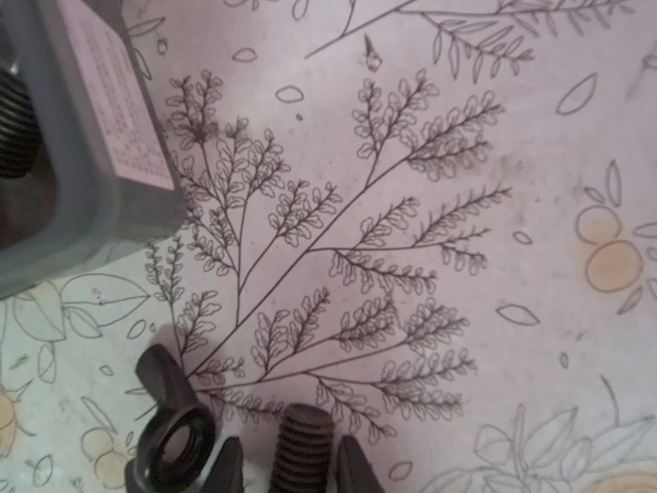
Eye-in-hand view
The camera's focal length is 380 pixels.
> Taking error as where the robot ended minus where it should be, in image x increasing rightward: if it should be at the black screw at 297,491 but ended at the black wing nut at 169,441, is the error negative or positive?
negative
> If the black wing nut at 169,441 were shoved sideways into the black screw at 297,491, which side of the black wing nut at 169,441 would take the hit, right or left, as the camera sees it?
right
